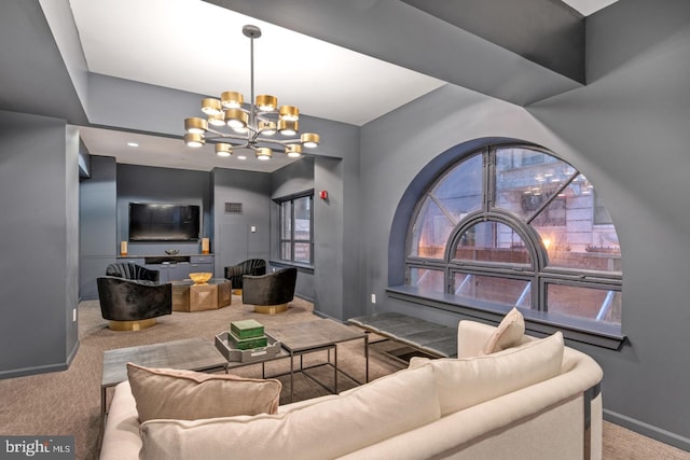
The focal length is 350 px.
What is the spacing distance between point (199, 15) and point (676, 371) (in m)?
3.95

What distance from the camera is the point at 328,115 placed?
4605 mm

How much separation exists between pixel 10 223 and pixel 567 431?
15.0ft

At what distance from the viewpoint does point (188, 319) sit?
5328mm

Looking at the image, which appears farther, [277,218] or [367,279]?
[277,218]

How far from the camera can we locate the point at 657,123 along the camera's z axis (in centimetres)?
225

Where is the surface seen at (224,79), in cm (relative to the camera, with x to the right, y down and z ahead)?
(-122, -153, 352)

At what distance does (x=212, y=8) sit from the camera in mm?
2398

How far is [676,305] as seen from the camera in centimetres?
218

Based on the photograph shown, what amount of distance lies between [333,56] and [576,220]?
2.52m

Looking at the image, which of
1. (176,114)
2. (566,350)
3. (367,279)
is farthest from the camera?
(367,279)

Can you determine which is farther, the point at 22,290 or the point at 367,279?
the point at 367,279

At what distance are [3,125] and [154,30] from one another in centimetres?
183

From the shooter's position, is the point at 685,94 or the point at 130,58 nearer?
the point at 685,94

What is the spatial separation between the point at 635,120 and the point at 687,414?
6.18 ft

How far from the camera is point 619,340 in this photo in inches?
94.0

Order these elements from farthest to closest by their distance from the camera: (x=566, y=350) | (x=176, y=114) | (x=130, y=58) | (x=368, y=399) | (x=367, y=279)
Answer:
1. (x=367, y=279)
2. (x=176, y=114)
3. (x=130, y=58)
4. (x=566, y=350)
5. (x=368, y=399)

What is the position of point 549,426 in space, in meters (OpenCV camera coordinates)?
(0.88, 0.85, 1.50)

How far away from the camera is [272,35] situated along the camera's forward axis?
2740 millimetres

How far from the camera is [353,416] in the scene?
111 centimetres

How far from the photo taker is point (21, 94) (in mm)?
2816

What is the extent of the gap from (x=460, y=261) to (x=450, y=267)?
16 cm

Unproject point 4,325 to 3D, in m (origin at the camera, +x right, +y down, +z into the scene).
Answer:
(-3.17, 0.90, 3.24)
